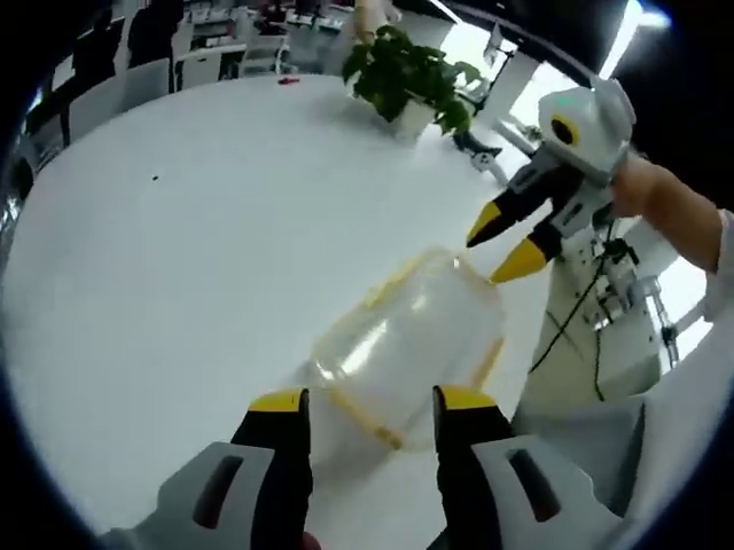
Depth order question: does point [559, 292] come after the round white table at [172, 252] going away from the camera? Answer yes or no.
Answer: Yes.
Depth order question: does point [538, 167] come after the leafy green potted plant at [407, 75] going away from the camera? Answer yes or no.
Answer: No.
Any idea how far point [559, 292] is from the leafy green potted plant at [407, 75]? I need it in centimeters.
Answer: Estimated: 229.5 cm.
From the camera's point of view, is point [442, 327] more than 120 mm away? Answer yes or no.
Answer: Yes.
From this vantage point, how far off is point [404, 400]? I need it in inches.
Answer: Looks like 8.4 in.
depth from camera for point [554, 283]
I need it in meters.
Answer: The camera is 1.871 m from point [554, 283].
